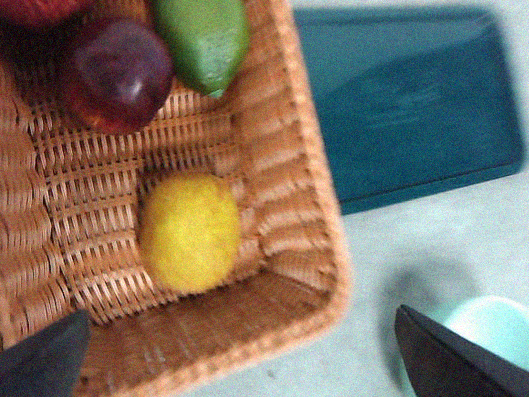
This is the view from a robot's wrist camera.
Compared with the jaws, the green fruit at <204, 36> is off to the left.
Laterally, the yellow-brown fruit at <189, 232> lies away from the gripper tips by 3.2 cm to the left.
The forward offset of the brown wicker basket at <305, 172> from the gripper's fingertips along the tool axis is 14.3 cm.
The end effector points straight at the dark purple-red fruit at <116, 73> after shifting 6.6 cm to the left and 6.6 cm up.
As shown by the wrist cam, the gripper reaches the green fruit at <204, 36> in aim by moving up.
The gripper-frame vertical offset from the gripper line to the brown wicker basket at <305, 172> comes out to 0.9 cm up.
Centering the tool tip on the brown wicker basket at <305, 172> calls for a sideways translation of 3.7 cm to the right.
